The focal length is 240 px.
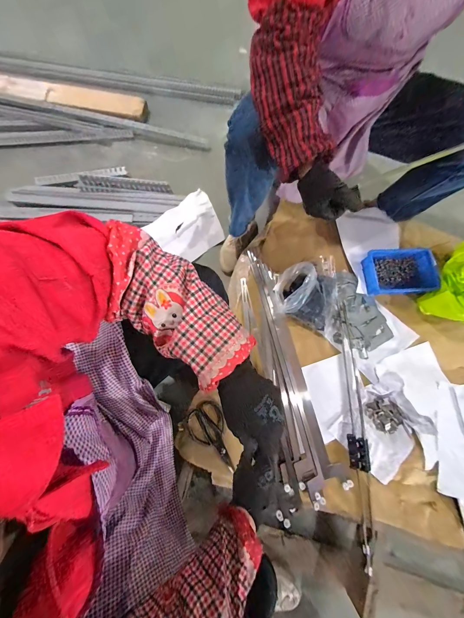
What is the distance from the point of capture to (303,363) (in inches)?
27.65

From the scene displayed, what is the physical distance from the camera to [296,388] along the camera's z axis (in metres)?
0.70

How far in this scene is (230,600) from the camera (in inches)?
12.03

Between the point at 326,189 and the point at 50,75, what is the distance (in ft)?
4.02

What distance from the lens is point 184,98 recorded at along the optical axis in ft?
3.11

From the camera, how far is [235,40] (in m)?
1.09

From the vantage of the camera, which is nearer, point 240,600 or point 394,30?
point 240,600

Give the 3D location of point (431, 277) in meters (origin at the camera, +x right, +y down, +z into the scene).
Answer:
(0.591, -0.094, 0.713)

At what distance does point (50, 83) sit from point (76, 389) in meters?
1.24

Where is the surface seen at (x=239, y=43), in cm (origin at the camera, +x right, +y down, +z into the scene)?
(3.5, -122.4, 111.2)

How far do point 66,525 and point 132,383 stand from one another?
8.01 inches

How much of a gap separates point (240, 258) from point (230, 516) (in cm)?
63.4

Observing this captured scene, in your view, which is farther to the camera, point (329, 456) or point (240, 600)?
point (329, 456)

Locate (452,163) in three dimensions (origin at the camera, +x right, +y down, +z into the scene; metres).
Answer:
(0.505, -0.333, 0.551)

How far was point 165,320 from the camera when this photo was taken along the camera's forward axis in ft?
0.94

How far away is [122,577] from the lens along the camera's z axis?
0.35 metres

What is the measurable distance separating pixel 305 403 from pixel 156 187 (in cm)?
88.8

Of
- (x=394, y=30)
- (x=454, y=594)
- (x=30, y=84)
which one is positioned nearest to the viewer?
(x=394, y=30)

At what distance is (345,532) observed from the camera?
69.1 centimetres

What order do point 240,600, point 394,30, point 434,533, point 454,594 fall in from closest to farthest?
point 240,600 → point 394,30 → point 434,533 → point 454,594

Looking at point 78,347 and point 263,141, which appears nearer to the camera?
point 78,347

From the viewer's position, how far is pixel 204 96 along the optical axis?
3.081 feet

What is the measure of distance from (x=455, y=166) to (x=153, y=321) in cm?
74.6
